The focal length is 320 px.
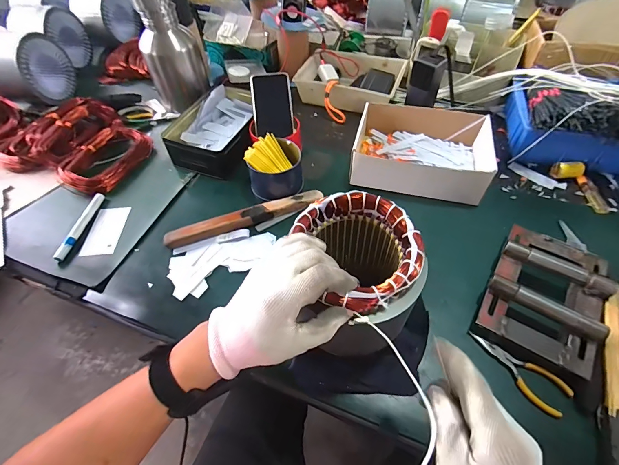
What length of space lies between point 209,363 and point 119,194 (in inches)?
19.09

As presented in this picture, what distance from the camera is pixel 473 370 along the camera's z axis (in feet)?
0.800

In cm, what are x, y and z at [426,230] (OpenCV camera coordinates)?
(20.8, -0.3, 55.7)

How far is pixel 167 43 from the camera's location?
684mm

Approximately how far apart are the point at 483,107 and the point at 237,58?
64.8 cm

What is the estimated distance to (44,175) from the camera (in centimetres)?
67.2

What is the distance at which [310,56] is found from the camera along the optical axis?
830mm

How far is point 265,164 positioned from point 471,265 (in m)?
0.392

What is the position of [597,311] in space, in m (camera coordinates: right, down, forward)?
(0.387, 0.105, 0.420)

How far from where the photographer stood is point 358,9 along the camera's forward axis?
3.651ft

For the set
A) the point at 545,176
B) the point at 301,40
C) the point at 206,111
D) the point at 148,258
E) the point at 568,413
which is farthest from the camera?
the point at 301,40

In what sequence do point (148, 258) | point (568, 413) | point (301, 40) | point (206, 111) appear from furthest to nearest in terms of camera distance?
point (301, 40) → point (206, 111) → point (148, 258) → point (568, 413)

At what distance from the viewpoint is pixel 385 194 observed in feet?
2.013

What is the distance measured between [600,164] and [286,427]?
0.751 metres

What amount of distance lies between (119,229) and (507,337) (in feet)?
2.085

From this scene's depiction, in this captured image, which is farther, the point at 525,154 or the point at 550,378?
the point at 525,154

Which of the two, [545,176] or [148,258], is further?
[545,176]

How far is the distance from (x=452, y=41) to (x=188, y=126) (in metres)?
0.655

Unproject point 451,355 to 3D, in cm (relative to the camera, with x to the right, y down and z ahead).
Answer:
(11.7, 10.1, 25.9)

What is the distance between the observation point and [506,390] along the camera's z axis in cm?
39.3

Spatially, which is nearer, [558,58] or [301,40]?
[558,58]

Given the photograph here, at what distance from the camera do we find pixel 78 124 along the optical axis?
0.722 metres

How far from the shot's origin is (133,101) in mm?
800
